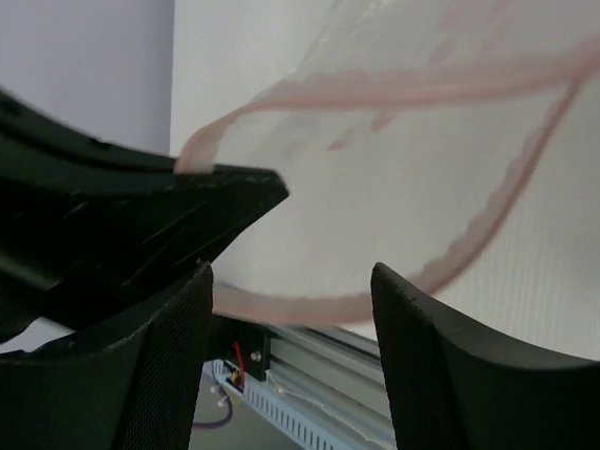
Report the depth difference of the spot at (479, 187) with respect to the spot at (3, 113). Answer in metres. Roughly is fine. Number only.
0.17

How much distance separates the camera from the spot at (151, 440), in metres? Roughly is fine. Number only.
0.10

depth of the spot at (75, 262)
Answer in metres. Roughly is fine. Number only.
0.15

Compute the depth of the spot at (509, 338) in camera coordinates. Answer in metres. Roughly is fine. Number only.
0.09

Which is the closer of the two, the spot at (537, 71) or the spot at (98, 163)?
spot at (98, 163)

Say how far the spot at (537, 71) is from the spot at (3, 113). Answer in metres. Roughly is fine. Number only.
0.31

